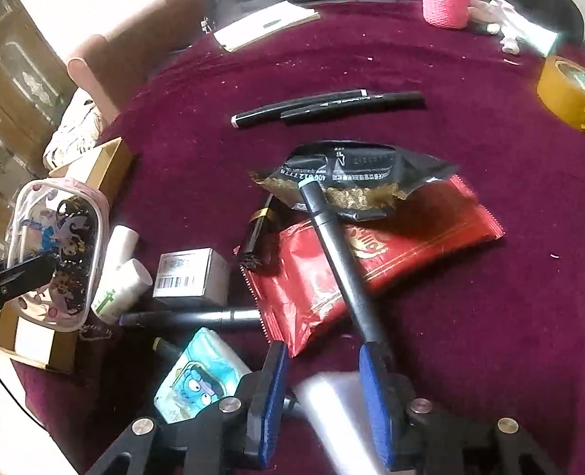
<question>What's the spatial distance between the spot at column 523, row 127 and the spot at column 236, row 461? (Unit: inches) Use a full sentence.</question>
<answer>From the spot at column 523, row 127 to the spot at column 236, row 461 it is 13.6 inches.</answer>
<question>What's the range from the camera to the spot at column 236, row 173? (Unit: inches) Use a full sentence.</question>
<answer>The camera is separated from the spot at column 236, row 173 by 10.9 inches.</answer>
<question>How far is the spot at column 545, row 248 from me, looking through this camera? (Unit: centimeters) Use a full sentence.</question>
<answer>The depth of the spot at column 545, row 248 is 15.9 centimeters.</answer>
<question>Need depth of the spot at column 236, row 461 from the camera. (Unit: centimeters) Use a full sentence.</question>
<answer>Seen from the camera, the spot at column 236, row 461 lies at a depth of 6.2 centimeters.</answer>
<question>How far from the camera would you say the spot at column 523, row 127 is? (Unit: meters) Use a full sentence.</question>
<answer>The spot at column 523, row 127 sits 0.217 meters from the camera.</answer>
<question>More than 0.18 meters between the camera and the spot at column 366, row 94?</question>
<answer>yes</answer>
